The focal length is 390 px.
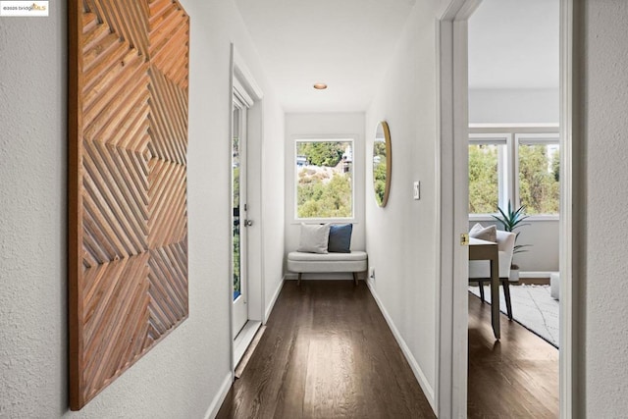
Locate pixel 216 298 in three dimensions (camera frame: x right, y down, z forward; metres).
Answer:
(-0.53, 0.49, 2.10)

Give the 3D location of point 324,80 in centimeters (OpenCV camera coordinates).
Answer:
(11, -137, 410)

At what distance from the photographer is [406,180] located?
9.37 feet

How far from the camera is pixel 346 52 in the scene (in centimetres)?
332

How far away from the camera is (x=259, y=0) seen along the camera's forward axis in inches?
96.3

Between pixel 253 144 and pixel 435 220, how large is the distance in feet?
6.88

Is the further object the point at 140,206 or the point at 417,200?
the point at 417,200

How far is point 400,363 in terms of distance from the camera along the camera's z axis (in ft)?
8.87

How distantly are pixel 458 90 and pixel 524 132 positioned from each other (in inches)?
166

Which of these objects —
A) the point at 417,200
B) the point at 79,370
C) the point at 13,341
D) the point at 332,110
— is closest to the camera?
the point at 13,341

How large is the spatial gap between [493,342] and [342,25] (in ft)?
8.84

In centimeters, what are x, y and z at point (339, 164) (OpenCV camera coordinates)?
(37, -67, 573)

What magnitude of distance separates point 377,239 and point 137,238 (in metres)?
3.49

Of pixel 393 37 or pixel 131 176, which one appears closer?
pixel 131 176

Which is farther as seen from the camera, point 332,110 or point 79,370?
point 332,110

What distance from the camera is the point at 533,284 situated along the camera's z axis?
515 cm

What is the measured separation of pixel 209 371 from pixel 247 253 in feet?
5.71

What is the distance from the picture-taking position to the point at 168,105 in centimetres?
141

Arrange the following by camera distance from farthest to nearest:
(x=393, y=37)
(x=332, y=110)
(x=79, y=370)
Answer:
(x=332, y=110) > (x=393, y=37) > (x=79, y=370)

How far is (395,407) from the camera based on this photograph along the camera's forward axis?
2.12 meters

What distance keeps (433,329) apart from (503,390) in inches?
25.9

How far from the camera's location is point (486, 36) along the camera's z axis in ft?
11.0

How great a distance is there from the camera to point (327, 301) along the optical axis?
438cm
